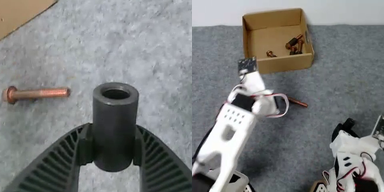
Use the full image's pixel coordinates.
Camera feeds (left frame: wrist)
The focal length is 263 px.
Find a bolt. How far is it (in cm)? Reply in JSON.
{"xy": [35, 93], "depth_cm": 28.2}
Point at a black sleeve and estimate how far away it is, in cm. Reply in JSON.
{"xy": [114, 123], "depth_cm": 11.2}
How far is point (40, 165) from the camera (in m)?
0.097
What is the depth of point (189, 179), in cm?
9.2
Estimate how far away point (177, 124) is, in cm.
23.6
